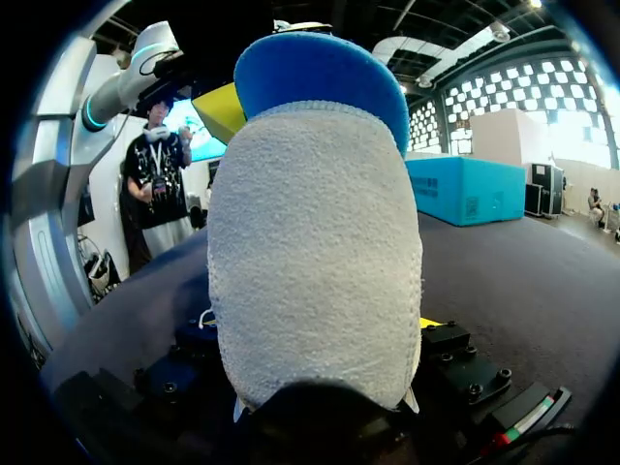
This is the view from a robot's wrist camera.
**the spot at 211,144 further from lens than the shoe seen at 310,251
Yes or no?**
Yes

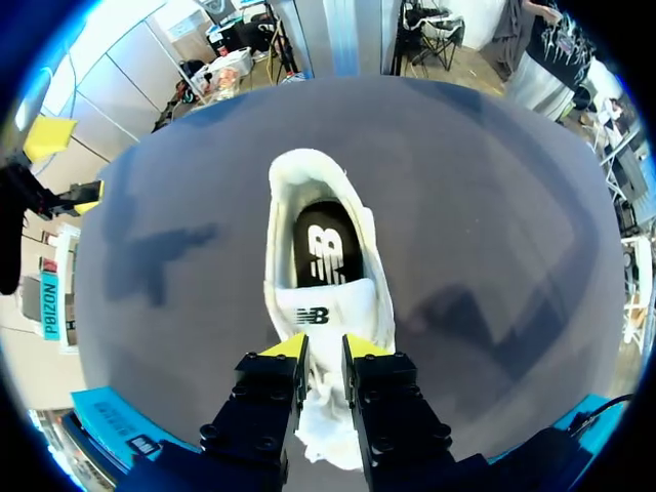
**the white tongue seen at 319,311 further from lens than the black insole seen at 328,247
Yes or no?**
No

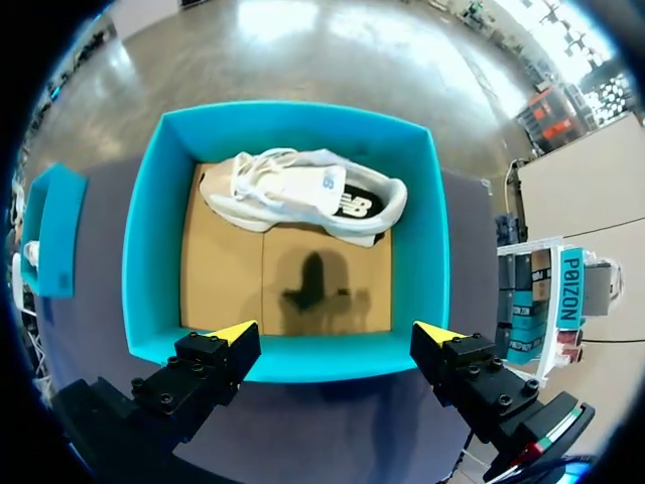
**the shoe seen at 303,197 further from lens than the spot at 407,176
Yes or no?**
No

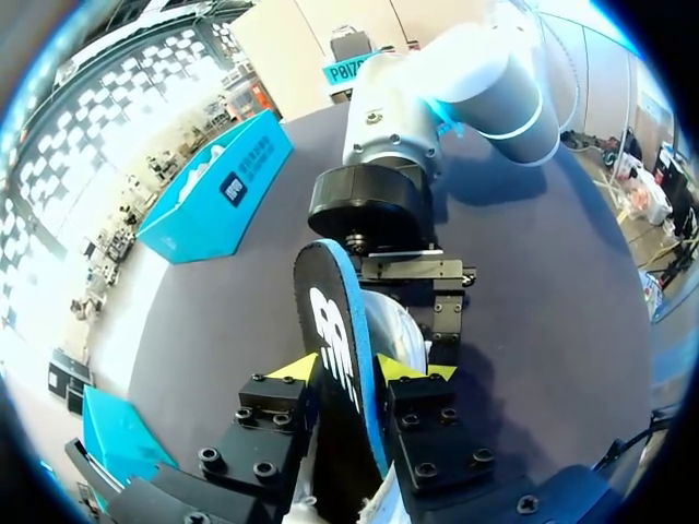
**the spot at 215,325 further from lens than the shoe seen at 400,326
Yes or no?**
Yes

